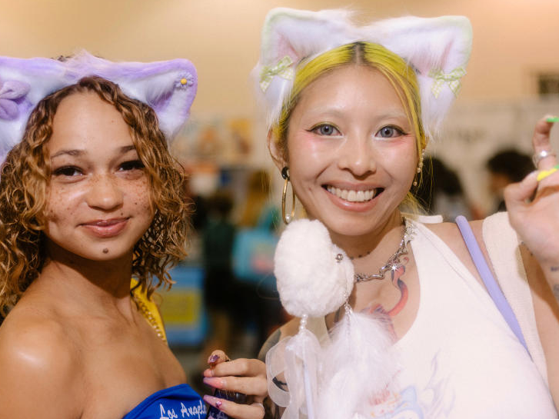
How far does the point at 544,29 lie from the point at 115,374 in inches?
177

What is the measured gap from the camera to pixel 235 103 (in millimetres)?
4968

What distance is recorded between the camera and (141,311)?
176 centimetres

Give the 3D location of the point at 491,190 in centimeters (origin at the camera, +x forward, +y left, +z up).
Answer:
(393, -124, 11)

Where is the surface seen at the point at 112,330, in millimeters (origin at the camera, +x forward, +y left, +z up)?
(1500, 385, -278)

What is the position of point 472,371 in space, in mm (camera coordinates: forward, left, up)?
(1326, -382, -322)

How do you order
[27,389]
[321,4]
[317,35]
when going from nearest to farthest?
[27,389]
[317,35]
[321,4]

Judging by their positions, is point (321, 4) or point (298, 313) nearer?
point (298, 313)

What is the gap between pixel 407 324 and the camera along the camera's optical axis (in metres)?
1.41

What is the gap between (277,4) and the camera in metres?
4.84

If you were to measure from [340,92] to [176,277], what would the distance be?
325cm

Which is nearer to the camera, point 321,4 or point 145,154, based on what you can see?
point 145,154

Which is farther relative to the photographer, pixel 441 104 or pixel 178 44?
pixel 178 44

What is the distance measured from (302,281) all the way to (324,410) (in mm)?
281

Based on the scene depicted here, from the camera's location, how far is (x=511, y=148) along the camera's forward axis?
12.9 ft

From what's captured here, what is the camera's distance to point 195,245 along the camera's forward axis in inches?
175

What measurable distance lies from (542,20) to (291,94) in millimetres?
4083

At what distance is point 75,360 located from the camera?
4.30ft

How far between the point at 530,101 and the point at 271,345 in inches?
119

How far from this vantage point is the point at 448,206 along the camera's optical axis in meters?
3.65

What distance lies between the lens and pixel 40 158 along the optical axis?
1401 millimetres

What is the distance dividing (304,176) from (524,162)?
2.80 meters

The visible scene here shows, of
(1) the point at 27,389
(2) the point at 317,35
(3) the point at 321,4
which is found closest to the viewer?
(1) the point at 27,389
